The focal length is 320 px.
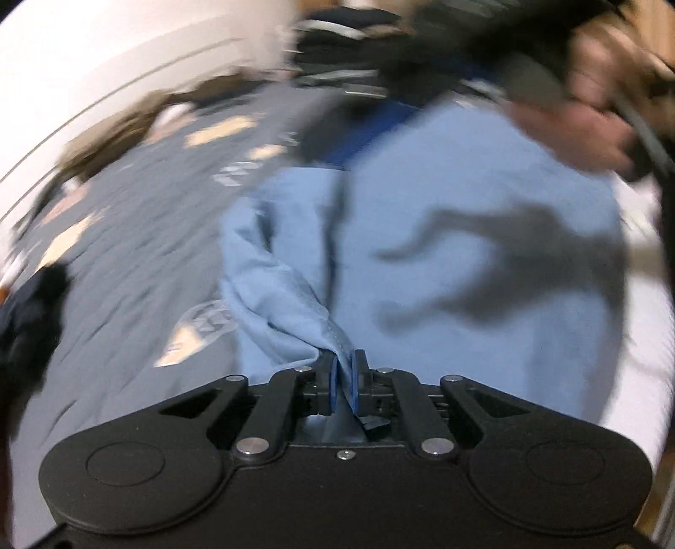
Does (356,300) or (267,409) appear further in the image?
(356,300)

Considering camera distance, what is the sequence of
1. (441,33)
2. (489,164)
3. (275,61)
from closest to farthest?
(441,33), (489,164), (275,61)

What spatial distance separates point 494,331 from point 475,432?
0.162 metres

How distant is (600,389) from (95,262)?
682mm

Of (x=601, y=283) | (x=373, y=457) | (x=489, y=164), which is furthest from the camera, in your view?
(x=489, y=164)

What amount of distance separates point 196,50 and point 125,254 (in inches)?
64.55

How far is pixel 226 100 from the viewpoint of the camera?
44.88 inches

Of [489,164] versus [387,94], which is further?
[489,164]

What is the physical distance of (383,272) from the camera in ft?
0.893

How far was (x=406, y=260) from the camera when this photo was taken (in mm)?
276

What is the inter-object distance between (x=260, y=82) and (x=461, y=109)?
41.61 inches

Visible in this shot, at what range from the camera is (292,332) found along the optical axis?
17.0 cm

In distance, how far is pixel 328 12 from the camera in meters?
0.747

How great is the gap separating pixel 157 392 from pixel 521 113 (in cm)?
33.6

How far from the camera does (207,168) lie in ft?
1.877

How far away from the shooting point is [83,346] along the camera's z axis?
28.5cm

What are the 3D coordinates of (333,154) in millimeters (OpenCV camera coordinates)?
(-6, -53, 127)

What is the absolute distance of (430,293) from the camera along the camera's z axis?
248mm

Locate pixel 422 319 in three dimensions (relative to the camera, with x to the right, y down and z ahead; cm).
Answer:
(5.6, 3.0, 23.3)

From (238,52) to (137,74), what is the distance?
660 mm

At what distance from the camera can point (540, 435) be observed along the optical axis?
0.194 ft

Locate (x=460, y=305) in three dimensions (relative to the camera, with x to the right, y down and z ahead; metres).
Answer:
(0.087, 0.020, 0.235)

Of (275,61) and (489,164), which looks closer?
(489,164)
